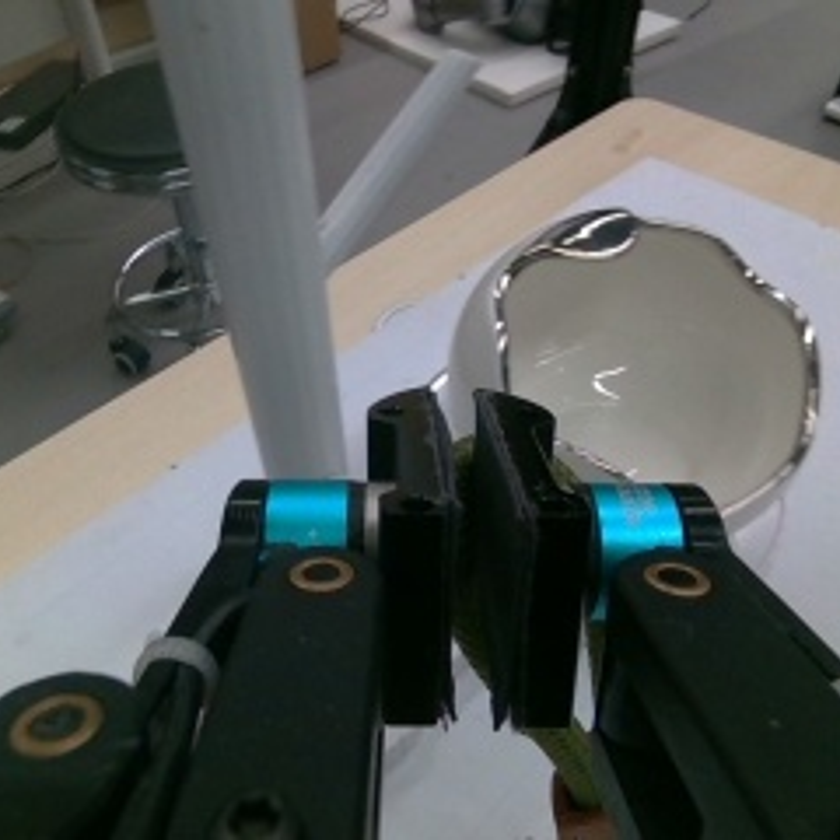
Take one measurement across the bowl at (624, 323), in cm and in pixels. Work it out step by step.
Actual span ≈ 13.2 cm
Edge pixels: (472, 293), (814, 419)
Span in pixels = √((814 - 472)² + (419 - 293)²) = 364 px
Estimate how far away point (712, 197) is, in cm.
49.9
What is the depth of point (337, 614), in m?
0.066
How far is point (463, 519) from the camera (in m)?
0.099
